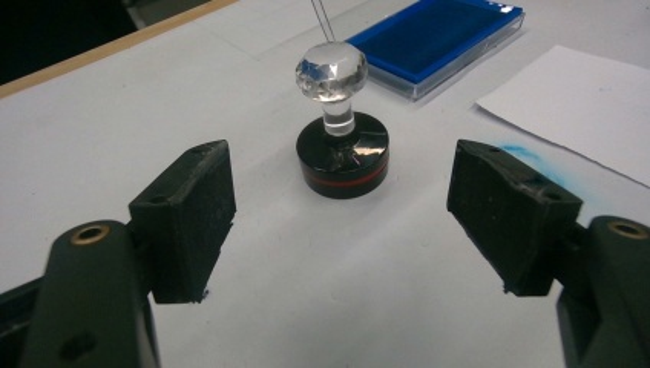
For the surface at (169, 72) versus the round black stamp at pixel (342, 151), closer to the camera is the round black stamp at pixel (342, 151).
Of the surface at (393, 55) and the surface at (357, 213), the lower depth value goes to the surface at (357, 213).
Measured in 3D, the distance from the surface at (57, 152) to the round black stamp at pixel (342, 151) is 228 millimeters.
